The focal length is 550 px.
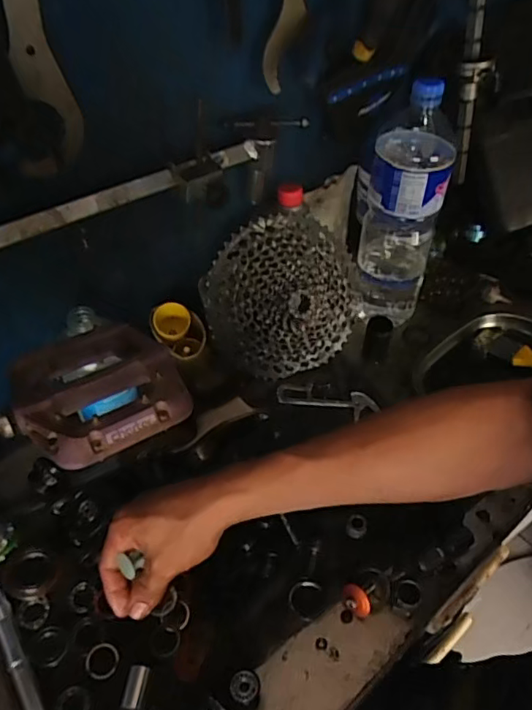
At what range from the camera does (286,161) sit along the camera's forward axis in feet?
2.371

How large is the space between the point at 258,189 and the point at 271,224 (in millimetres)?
43

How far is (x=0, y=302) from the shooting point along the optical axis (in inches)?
20.49

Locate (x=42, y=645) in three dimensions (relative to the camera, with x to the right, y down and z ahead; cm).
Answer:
(-19.6, 25.4, 48.9)

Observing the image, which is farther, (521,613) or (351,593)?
(521,613)

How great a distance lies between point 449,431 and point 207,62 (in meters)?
0.426

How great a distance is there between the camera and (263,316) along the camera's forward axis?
2.116ft

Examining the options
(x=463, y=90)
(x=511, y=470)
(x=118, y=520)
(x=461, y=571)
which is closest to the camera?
(x=511, y=470)

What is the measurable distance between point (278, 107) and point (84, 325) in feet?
1.043

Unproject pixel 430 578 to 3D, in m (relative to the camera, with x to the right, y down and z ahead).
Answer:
(0.156, 0.211, 0.516)

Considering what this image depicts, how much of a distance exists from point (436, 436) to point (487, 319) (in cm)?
39.3

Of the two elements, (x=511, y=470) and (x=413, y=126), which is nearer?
(x=511, y=470)

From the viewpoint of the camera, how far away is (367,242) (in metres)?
0.769

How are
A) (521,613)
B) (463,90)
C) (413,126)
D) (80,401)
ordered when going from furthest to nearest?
1. (521,613)
2. (463,90)
3. (413,126)
4. (80,401)

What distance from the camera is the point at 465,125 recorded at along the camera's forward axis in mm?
764

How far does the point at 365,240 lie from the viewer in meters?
0.767

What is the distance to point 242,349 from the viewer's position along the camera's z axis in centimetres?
66.2

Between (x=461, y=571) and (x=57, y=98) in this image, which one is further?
(x=461, y=571)

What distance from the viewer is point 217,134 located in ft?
1.954

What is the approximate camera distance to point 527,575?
1335 mm

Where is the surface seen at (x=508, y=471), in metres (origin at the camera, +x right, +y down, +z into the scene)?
(0.181, 0.086, 0.404)

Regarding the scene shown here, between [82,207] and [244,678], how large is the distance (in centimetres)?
41.9

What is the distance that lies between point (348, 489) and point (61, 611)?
0.294 metres
